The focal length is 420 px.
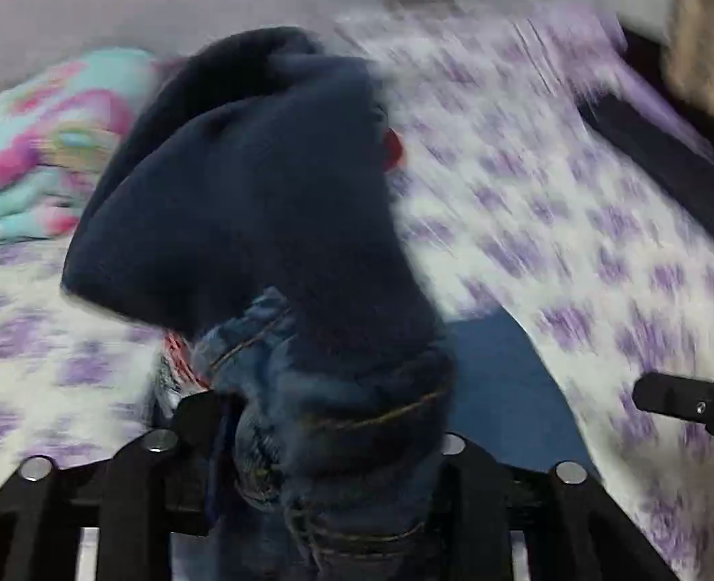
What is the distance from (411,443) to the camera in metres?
0.070

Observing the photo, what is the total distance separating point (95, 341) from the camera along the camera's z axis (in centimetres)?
28.9

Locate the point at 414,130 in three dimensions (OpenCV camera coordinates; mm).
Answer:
(84, -219, 543)

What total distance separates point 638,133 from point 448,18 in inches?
15.82

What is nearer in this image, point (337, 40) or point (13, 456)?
point (13, 456)

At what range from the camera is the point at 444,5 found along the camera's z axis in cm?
66.2

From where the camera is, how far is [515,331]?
0.292 metres

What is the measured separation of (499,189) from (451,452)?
422 millimetres

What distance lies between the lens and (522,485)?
0.245ft

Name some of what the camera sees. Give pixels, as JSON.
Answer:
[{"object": "blue denim pants", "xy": [267, 239]}]

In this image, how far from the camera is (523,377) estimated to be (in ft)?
0.868

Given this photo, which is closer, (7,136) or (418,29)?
(7,136)

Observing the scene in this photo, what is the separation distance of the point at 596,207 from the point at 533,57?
41.7cm

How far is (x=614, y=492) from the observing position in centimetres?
20.9

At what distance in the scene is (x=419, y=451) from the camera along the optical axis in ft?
0.232

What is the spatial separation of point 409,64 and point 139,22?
50.0cm

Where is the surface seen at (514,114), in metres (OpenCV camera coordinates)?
(0.258, -0.271, 0.586)

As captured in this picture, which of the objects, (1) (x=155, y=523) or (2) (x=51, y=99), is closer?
(1) (x=155, y=523)
